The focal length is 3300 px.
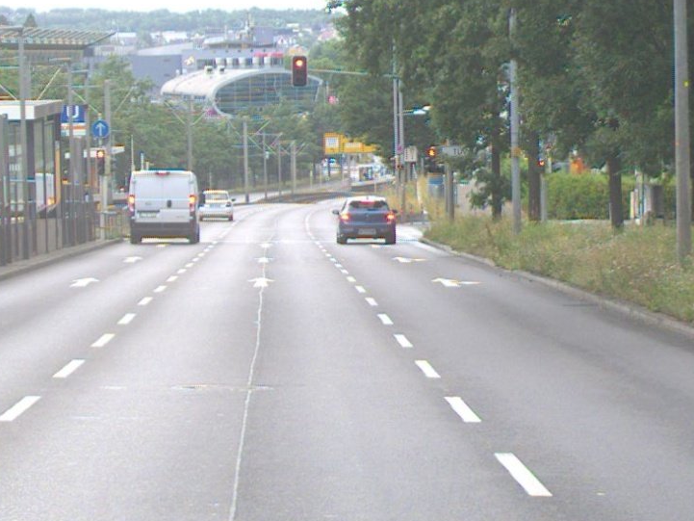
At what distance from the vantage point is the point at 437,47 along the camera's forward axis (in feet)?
260

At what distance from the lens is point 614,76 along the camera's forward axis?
5807 cm

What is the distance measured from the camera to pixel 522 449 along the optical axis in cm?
2051

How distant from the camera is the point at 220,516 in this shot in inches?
636

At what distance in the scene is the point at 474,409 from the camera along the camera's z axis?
24.9m
